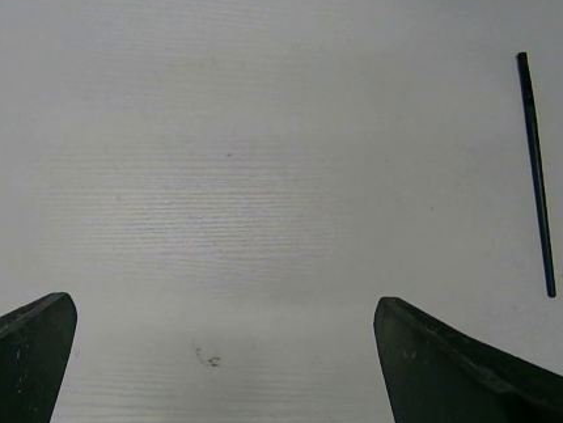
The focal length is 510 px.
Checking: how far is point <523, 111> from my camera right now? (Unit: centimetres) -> About 35.4 cm.
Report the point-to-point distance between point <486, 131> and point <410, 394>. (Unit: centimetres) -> About 26.9 cm.
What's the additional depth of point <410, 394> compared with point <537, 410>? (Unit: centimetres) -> About 5.0 cm.
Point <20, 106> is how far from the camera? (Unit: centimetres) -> About 31.8 cm.
